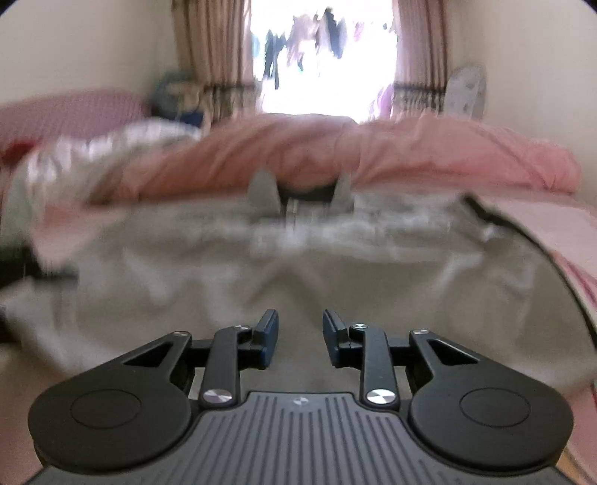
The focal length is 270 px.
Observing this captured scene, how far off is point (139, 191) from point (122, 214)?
10.2 centimetres

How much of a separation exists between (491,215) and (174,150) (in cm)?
62.5

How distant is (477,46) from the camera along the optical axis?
1.527 metres

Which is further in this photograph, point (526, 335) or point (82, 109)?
point (82, 109)

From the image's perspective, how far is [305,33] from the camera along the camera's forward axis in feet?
7.152

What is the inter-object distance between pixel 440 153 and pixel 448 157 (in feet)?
0.080

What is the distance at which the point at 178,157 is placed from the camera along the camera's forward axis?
1.804 feet

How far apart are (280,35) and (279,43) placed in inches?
3.88

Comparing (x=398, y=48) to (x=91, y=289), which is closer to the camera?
(x=91, y=289)

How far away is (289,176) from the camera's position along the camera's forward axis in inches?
24.25

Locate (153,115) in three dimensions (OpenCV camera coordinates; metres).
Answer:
(-1.175, -1.067, 1.821)

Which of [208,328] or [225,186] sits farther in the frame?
[225,186]

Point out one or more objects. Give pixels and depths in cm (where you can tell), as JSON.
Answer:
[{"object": "rumpled pink duvet", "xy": [355, 157], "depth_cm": 62.0}, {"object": "bright window", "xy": [324, 56]}, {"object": "large grey-green shirt", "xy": [298, 261]}]

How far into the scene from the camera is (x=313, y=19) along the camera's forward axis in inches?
82.30

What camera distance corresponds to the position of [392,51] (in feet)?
6.123

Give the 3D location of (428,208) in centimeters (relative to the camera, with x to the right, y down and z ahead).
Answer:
(18.3, -5.6, 36.3)

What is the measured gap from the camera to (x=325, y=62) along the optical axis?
2551mm

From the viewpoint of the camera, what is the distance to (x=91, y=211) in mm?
496
